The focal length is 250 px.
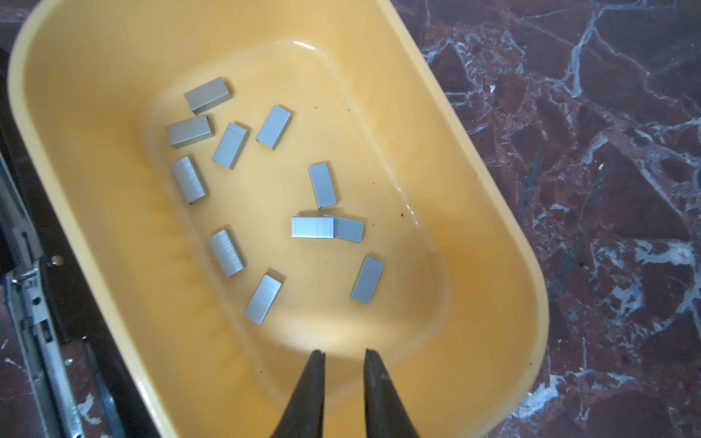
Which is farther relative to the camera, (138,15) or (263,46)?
(263,46)

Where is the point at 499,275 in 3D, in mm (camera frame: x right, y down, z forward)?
(79, 26, 123)

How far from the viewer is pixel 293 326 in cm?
15.9

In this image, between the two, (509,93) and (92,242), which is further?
(509,93)

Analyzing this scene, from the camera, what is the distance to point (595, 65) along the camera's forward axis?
0.663ft

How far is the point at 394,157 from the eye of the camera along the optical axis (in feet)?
0.552

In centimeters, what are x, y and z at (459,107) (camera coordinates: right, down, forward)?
(9.0, -8.1, 18.8)

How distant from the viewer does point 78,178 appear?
107mm

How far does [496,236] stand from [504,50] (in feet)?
0.541

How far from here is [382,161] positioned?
0.569 feet

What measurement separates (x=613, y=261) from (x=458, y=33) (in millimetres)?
202

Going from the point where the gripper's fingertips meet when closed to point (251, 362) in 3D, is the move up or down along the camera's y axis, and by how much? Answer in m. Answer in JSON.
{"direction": "down", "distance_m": 0.031}

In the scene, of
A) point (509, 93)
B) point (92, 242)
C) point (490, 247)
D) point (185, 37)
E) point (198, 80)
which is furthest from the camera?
point (509, 93)

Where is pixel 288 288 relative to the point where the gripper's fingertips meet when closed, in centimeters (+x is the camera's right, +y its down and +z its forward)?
(-3.4, -0.9, 6.6)

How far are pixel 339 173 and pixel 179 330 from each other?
4.79 inches

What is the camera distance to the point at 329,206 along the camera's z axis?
0.168 meters

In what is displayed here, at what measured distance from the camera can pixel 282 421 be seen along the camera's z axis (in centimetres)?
6.3

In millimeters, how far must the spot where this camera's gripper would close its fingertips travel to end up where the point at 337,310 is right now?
68

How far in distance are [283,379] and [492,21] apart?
0.293 m

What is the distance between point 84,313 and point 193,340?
0.239 ft

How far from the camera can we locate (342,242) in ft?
0.546

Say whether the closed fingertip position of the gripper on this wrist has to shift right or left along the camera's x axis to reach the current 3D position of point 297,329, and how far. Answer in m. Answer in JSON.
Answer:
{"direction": "left", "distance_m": 0.028}

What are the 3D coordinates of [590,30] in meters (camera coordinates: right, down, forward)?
(0.206, -0.148, 0.205)

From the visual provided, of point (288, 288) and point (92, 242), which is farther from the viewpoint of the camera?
point (288, 288)

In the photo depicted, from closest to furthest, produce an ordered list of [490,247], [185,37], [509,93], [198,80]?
[490,247] → [185,37] → [198,80] → [509,93]

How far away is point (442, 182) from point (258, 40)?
0.152 metres

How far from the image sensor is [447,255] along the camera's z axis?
0.162 meters
